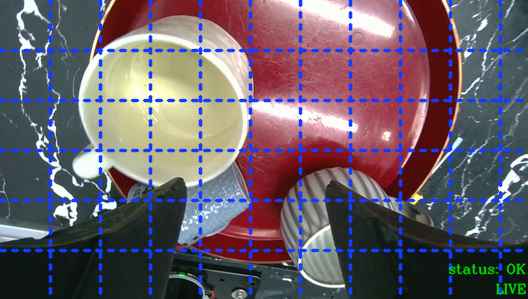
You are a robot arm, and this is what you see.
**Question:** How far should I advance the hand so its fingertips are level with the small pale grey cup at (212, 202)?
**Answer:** 24 mm or so.

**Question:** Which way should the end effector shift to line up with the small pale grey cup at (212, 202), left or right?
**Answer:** Easy: left.

